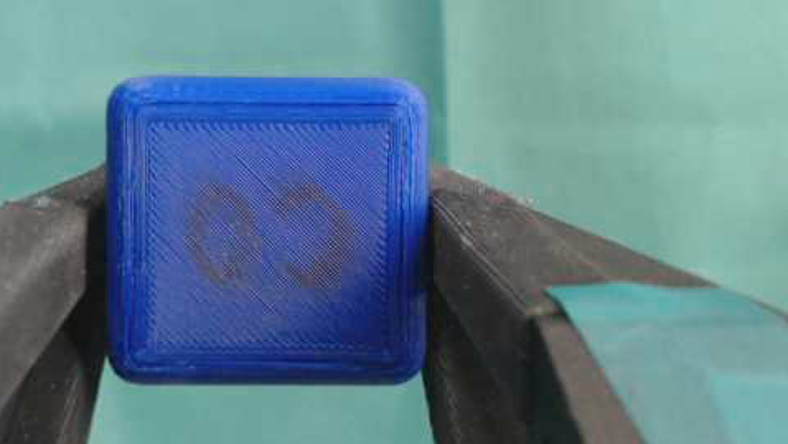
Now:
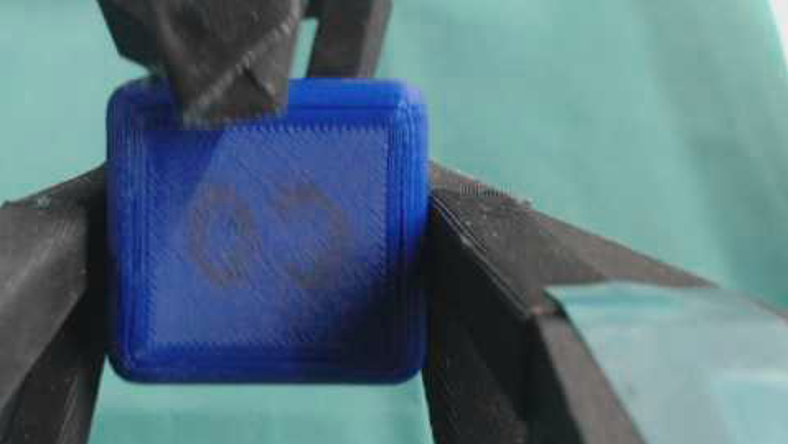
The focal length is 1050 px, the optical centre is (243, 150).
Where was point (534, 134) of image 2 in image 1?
out of view
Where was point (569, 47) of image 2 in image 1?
out of view
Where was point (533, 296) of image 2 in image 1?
on the gripper
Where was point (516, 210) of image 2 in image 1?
on the gripper
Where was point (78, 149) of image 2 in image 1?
out of view
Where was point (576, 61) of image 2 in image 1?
out of view
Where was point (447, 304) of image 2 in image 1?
on the gripper
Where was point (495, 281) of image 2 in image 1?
on the gripper
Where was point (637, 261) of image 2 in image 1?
on the gripper
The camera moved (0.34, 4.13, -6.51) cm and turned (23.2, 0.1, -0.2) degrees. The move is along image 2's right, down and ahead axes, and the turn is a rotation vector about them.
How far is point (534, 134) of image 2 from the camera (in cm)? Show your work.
In image 1: out of view, so can't triangulate
Depth by eye ≈ 54.6 cm
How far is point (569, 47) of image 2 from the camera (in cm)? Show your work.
In image 1: out of view, so can't triangulate
Depth by eye ≈ 58.2 cm
